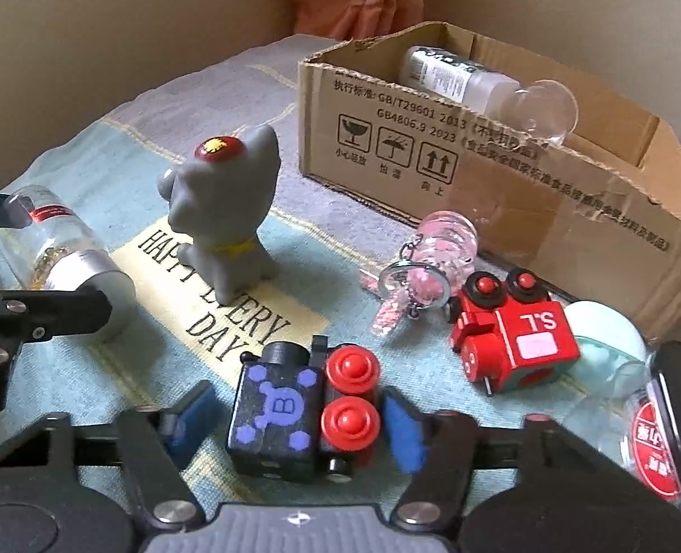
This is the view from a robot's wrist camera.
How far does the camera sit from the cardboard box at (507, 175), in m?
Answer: about 0.187 m
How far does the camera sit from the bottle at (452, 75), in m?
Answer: about 0.283 m
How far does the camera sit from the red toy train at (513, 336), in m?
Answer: about 0.160 m
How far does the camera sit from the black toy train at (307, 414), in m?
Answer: about 0.129 m
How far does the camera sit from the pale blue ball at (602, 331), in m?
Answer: about 0.174 m
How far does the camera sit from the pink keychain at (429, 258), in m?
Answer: about 0.178 m
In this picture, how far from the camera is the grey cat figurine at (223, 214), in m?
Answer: about 0.159 m
